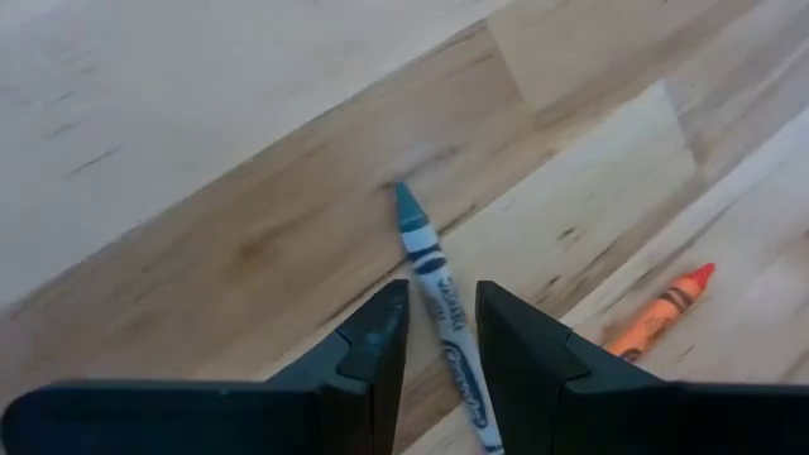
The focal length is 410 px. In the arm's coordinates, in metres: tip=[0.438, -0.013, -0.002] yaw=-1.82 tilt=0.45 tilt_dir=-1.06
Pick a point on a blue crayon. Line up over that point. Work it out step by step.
Blue crayon: at (430, 271)
Going straight down, the gripper lands at: (445, 302)
Gap right in the picture ≈ -0.004 m
Gap up in the picture ≈ 0.009 m
Picture right, in the arm's axes = (cos(yaw), sin(yaw)) = (cos(-1.82), sin(-1.82)) = (-0.247, -0.969)
Picture up, in the arm's axes = (-sin(yaw), cos(yaw)) = (0.969, -0.247)
Move = gap right × picture right + gap up × picture up = -0.004 × (-0.247, -0.969) + 0.009 × (0.969, -0.247) = (0.010, 0.002) m
Goal = tip + move = (0.438, -0.013) + (0.010, 0.002) = (0.448, -0.011) m
Length of the move = √(0.010² + 0.002²) = 0.010 m
Lined up before the move (within 0.02 m)? 0.010 < 0.02, so yes
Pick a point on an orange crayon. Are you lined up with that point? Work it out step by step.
Orange crayon: at (660, 310)
Going straight down, the gripper lands at: (445, 302)
Gap right in the picture ≈ 0.076 m
Gap up in the picture ≈ -0.008 m
Picture right, in the arm's axes = (cos(yaw), sin(yaw)) = (cos(-1.82), sin(-1.82)) = (-0.247, -0.969)
Picture up, in the arm's axes = (-sin(yaw), cos(yaw)) = (0.969, -0.247)
Move = gap right × picture right + gap up × picture up = 0.076 × (-0.247, -0.969) + (-0.008) × (0.969, -0.247) = (-0.027, -0.072) m
Goal = tip + move = (0.438, -0.013) + (-0.027, -0.072) = (0.411, -0.085) m
Length of the move = √((-0.027)² + (-0.072)²) = 0.077 m
Lined up (within 0.02 m)? 0.077 ≥ 0.02, so no
